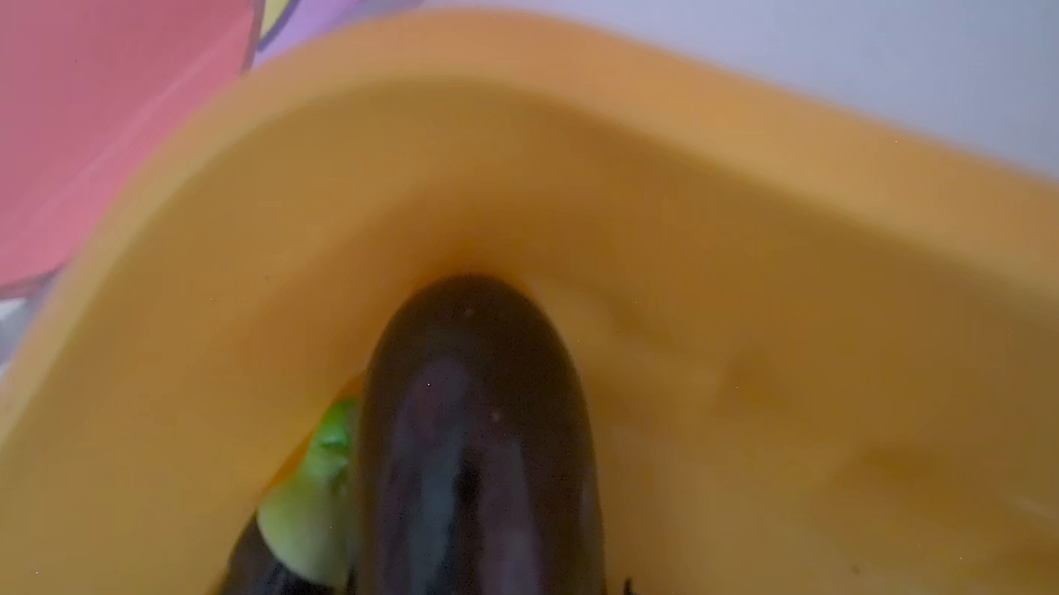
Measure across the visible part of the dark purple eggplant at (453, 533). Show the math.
Actual size: about 3.8 cm
Edges: (355, 533), (601, 533)
Apparent size = 601 - 355 = 246 px
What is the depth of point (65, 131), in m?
0.176
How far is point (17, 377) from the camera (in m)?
0.078
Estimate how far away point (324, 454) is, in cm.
10.5
